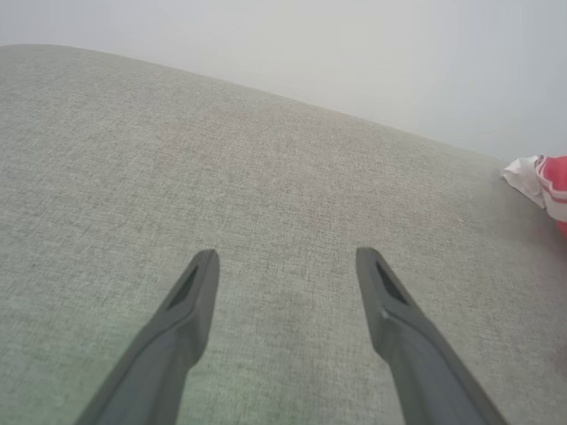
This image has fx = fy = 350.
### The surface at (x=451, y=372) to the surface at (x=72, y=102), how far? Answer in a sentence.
A straight line from the surface at (x=451, y=372) to the surface at (x=72, y=102) would be 29.8 cm long.

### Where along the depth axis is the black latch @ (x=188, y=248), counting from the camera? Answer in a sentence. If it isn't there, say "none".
none

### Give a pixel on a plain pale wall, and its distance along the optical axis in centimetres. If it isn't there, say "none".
(x=337, y=21), 48.5 cm

